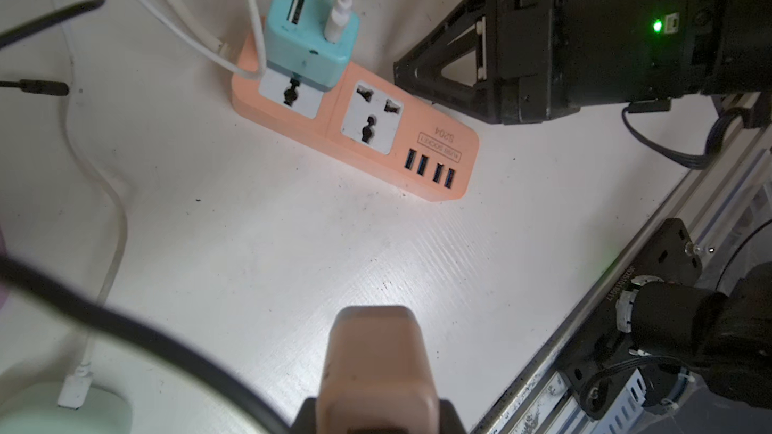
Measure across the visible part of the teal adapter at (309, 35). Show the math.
Real size ≈ 3.9 cm
Edge pixels: (266, 16), (350, 54)
Apparent size = sqrt((350 - 266)^2 + (54 - 16)^2) = 92 px
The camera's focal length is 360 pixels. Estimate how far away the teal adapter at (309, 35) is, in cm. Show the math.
Distance = focal length * real size / apparent size = 360 * 3.9 / 92 = 15.3 cm
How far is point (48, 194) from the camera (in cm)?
18.7
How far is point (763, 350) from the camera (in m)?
0.224
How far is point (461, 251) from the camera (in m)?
0.278
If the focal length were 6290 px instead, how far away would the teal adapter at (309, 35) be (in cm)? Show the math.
Distance = focal length * real size / apparent size = 6290 * 3.9 / 92 = 266.6 cm
